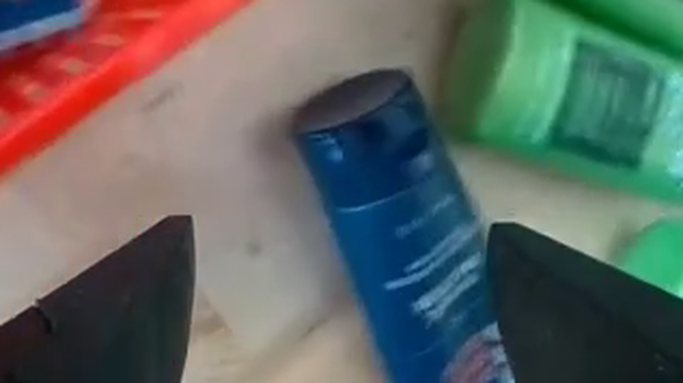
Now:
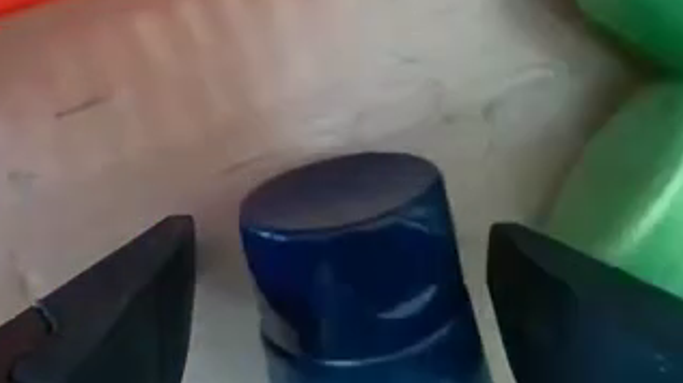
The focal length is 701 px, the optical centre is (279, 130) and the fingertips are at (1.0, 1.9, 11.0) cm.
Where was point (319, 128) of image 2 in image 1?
[305, 68]
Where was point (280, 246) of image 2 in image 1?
[324, 131]
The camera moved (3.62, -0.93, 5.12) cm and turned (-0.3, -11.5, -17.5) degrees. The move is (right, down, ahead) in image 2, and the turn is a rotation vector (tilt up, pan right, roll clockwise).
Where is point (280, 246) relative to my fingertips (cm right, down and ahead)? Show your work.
Match in image 1: (324, 131)
Lens distortion: small
Corrected for the turn = (324, 131) rotated by (0.3, 11.5, 17.5) degrees = (465, 163)
Shift in x = 465 - 280 = 185 px
Pixels from centre = 465 - 279 = 186 px
Depth = (focal length * move right - pixels from centre * move ahead) / shift = (701 * 3.62 - 186 * 5.12) / 185 = (2537.62 - 952.32) / 185 = 1585.3 / 185 = 8.6 cm
Right of the camera = (x - centre x) * depth / focal length = (280 - 279) * 8.6 / 701 = 0.0 cm
Down from the camera = (y - centre y) * depth / focal length = (246 - 130) * 8.6 / 701 = 1.4 cm
From the fingertips = (right, down, depth) - fingertips = (0.0, 1.4, 8.6) - (1.0, 1.9, 11.0) = (-1.0, -0.5, -2.4) cm
If I closed now, would that point be between the fingertips? maybe
